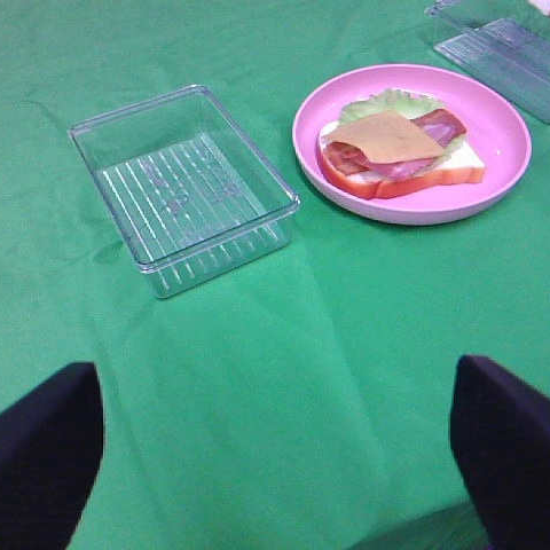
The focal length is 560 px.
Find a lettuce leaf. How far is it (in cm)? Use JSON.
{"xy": [410, 105], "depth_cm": 54.3}
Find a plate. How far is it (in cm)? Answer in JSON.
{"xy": [500, 140], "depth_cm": 52.8}
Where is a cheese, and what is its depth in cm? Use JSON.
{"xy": [385, 136], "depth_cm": 50.7}
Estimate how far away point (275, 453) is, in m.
0.358
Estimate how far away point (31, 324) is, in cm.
42.7
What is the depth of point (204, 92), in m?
0.535
